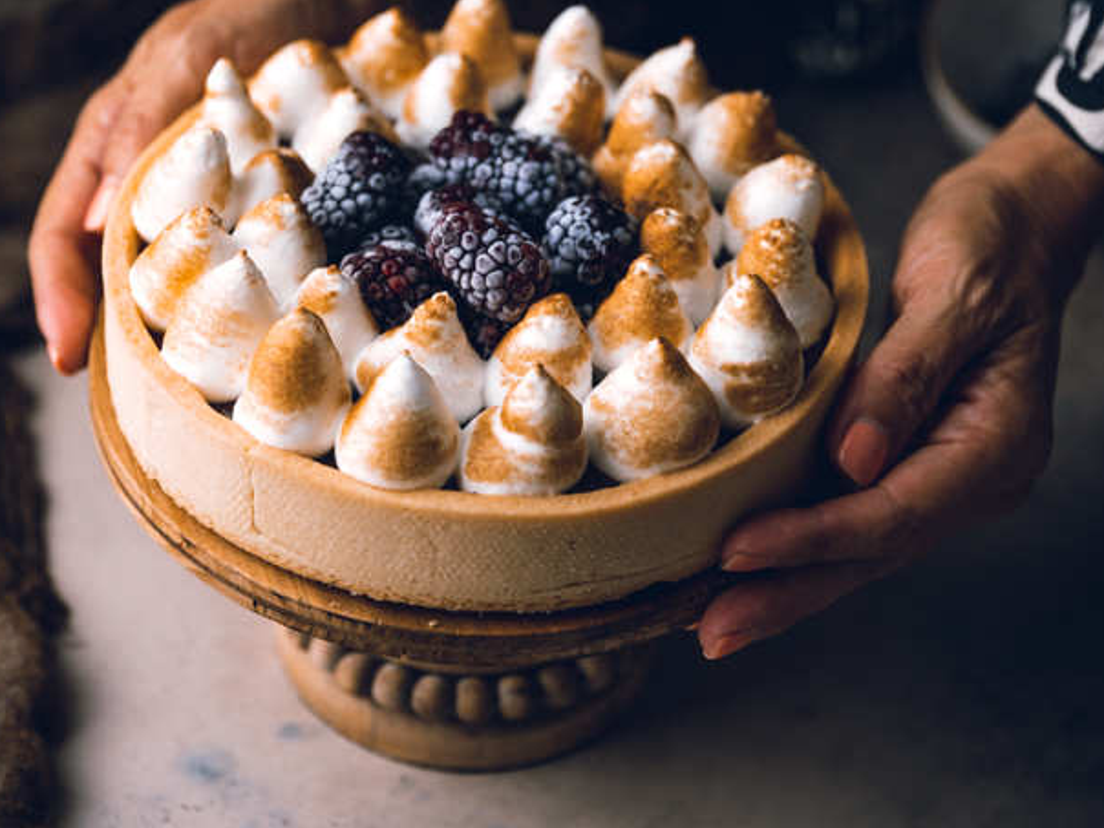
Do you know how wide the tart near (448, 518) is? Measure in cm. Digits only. 19.1
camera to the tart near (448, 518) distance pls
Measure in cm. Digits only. 53.7
